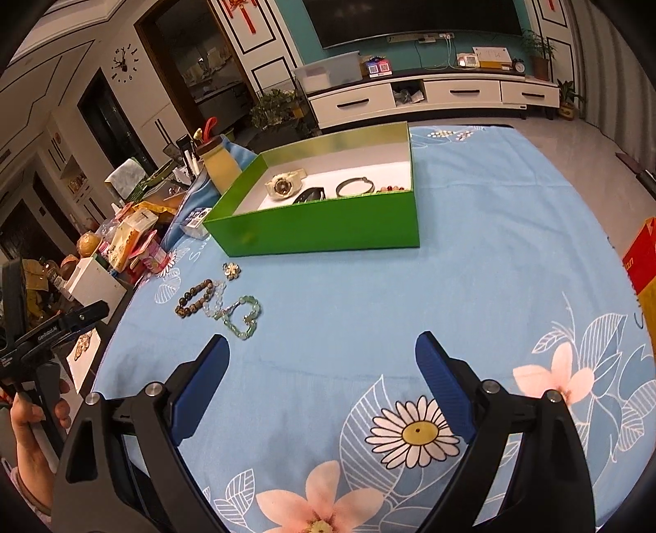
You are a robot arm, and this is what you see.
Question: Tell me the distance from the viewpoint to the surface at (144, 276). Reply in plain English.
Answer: In this image, the depth of the surface at (144, 276) is roughly 43.6 cm.

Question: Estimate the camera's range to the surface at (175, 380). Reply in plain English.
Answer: The distance from the camera to the surface at (175, 380) is 7.2 cm.

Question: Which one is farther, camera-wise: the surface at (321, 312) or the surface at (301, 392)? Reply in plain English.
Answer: Between the surface at (321, 312) and the surface at (301, 392), the more distant from the lens is the surface at (321, 312).

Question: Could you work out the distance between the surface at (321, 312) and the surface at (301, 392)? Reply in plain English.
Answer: Going straight from the surface at (321, 312) to the surface at (301, 392) covers 8.2 cm.

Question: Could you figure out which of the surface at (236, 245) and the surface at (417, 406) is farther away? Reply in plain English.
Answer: Out of the surface at (236, 245) and the surface at (417, 406), the one further from the camera is the surface at (236, 245).

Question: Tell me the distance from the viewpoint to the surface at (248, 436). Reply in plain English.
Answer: Looking through the camera, the surface at (248, 436) is about 18.1 cm away.

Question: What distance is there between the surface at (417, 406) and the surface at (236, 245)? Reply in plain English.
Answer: The surface at (417, 406) and the surface at (236, 245) are 29.5 cm apart.

